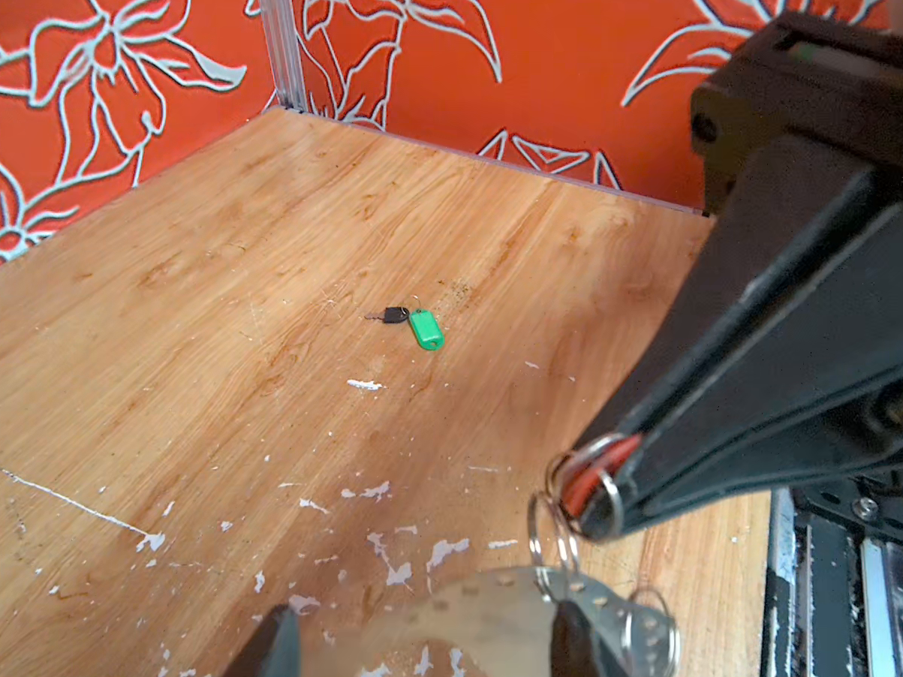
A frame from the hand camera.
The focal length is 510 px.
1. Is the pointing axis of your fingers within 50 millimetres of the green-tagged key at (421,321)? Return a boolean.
False
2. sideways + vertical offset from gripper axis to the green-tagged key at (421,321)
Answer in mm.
Right 4 millimetres and down 103 millimetres.
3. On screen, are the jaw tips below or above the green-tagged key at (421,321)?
Below.
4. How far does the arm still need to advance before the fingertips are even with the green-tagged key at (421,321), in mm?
About 355 millimetres.
